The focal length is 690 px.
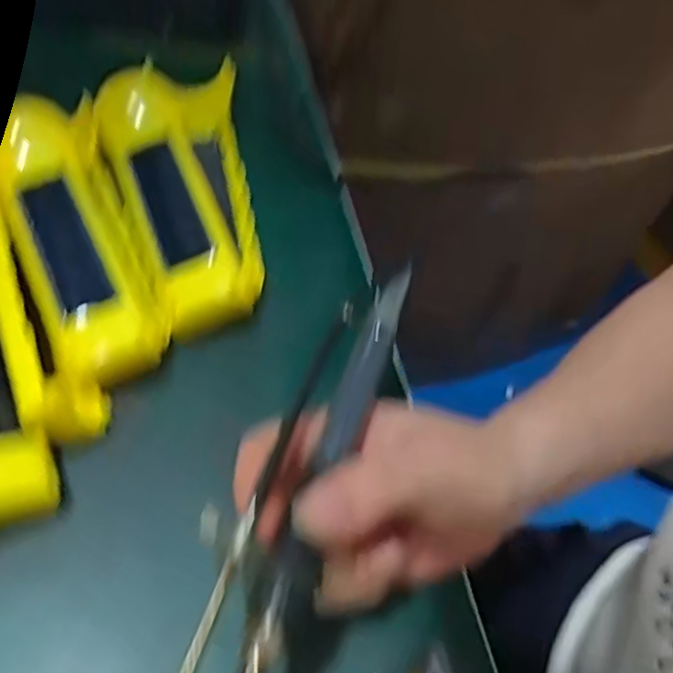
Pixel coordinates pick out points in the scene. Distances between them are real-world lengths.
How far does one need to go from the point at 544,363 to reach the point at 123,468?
1.174 meters

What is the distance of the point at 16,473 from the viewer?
268 mm

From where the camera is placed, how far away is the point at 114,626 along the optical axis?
284 millimetres

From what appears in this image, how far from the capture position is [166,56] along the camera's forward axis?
457mm

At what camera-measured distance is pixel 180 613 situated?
0.292 metres

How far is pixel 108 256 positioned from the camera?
1.093 feet

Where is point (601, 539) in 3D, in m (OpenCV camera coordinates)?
(0.159, 0.122, 0.411)

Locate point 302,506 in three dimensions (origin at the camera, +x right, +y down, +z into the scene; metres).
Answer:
(-0.011, 0.052, 0.212)

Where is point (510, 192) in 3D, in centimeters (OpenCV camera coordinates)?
(28.1, -23.2, 110.6)

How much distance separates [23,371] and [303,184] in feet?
0.626

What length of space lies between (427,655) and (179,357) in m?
0.172

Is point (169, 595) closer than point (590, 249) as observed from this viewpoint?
Yes

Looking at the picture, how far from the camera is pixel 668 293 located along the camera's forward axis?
0.362 metres

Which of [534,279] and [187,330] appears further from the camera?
[534,279]

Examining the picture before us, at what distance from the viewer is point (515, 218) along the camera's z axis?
3.926 ft

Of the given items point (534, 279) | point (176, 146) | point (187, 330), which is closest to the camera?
point (187, 330)

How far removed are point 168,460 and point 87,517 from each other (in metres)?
0.041

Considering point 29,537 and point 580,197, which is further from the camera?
point 580,197

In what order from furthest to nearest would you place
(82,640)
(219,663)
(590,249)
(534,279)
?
1. (534,279)
2. (590,249)
3. (82,640)
4. (219,663)

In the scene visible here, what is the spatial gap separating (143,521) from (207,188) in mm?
174

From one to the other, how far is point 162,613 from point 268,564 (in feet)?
0.353

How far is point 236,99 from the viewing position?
413mm

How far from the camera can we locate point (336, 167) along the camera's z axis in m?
0.427
